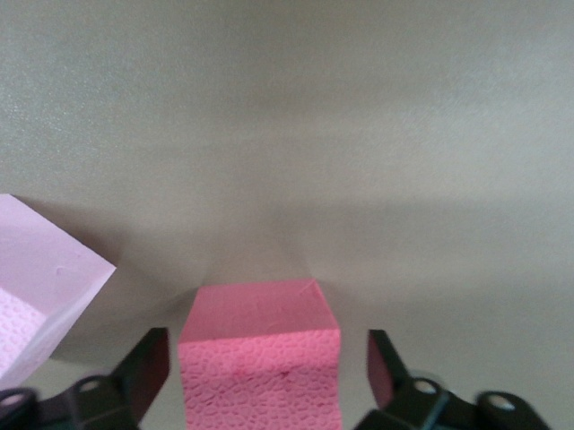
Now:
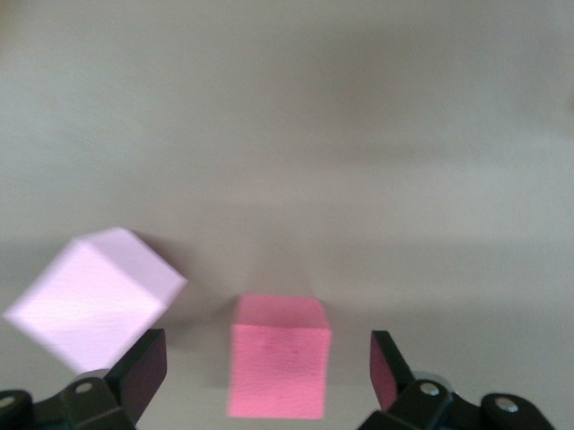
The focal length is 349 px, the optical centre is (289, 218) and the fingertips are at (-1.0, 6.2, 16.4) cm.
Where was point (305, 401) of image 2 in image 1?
out of view
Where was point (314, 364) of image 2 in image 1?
[318, 388]
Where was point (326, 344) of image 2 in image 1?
[335, 353]
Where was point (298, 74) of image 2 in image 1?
out of view
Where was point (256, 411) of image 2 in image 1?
out of view
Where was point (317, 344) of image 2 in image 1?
[321, 355]
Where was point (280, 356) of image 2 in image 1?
[262, 385]
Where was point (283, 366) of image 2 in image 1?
[270, 398]
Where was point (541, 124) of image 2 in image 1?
out of view
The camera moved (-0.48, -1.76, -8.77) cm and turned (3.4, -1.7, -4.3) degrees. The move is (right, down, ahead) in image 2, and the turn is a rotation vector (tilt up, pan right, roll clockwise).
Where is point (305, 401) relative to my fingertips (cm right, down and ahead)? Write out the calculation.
Match in image 1: out of view, so can't triangulate
Depth by eye ≈ 20.9 cm
Right of the camera ≈ 0.9 cm
Down from the camera ≈ 11.1 cm
Offset = (right, down, depth) - fingertips = (0.9, 11.1, 20.9) - (-1.0, 6.2, 16.4) = (1.9, 4.9, 4.5) cm
Would closing now pinch that exact spot? no
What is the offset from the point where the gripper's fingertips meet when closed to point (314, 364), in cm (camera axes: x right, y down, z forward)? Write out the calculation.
Match in image 1: (318, 388)
Lens distortion: small
Without the rotation = (318, 388) rotated by (-3.4, 1.7, 4.3) degrees = (315, 417)
Disparity in y = 417 - 364 = 53 px
Pixels from centre = 417 - 218 = 199 px
Depth = (focal length · move down - pixels from centre · move ahead) / disparity = (349 · (-1.76) - 199 · (-8.77)) / 53 = (-614.24 - (-1745.23)) / 53 = 1130.99 / 53 = 21.3 cm
Right of the camera = (x - centre x) · depth / focal length = (314 - 289) · 21.3 / 349 = 1.5 cm
Down from the camera = (y - centre y) · depth / focal length = (364 - 218) · 21.3 / 349 = 8.9 cm
Offset = (right, down, depth) - fingertips = (1.5, 8.9, 21.3) - (-1.0, 6.2, 16.4) = (2.5, 2.7, 4.9) cm
Would closing now pinch that exact spot? no
